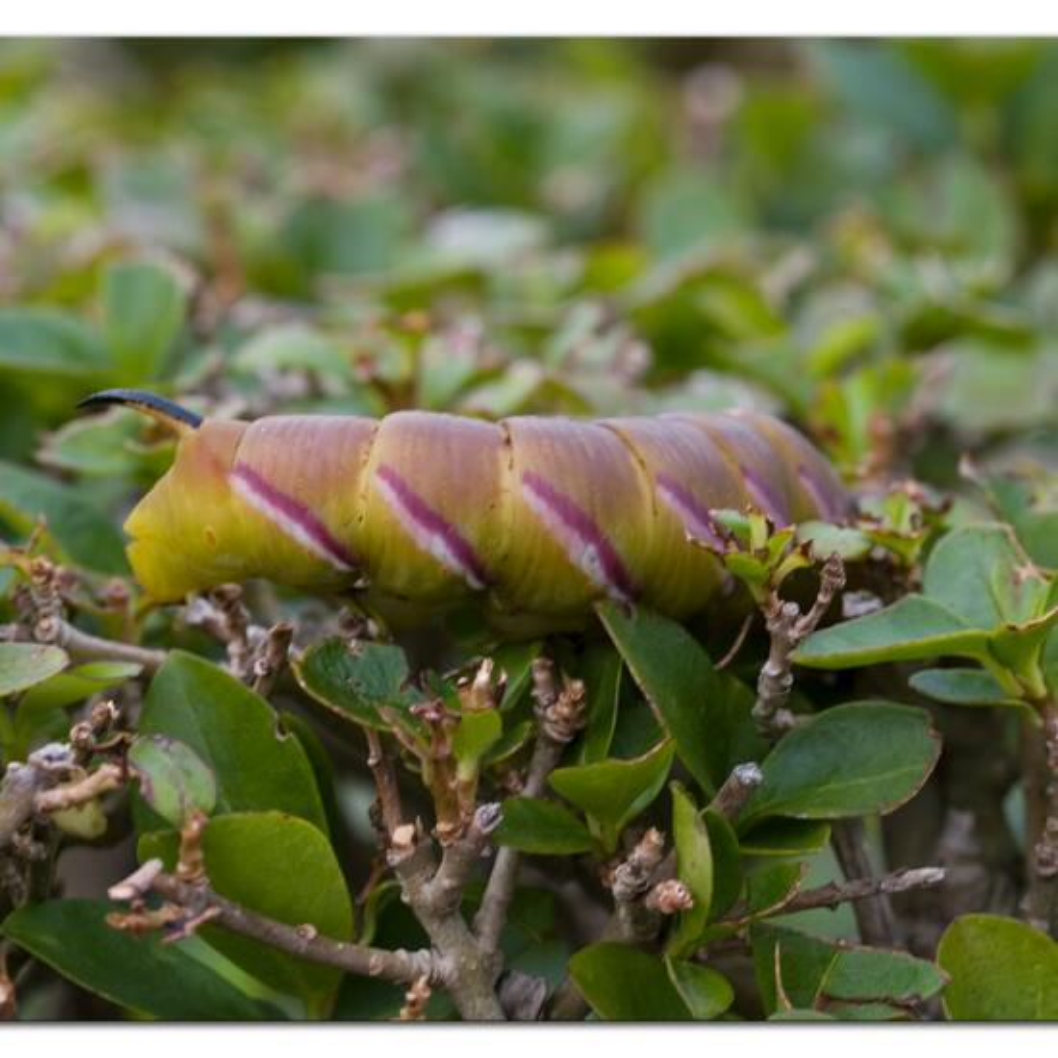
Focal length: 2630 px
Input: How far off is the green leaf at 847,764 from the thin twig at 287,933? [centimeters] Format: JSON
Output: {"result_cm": 5.2}
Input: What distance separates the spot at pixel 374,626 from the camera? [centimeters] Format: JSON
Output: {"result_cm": 24.1}
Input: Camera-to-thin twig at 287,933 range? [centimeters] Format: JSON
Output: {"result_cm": 21.8}
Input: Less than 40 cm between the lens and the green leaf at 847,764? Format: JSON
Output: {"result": true}
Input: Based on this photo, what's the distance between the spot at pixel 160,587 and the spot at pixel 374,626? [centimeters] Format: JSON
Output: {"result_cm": 2.0}
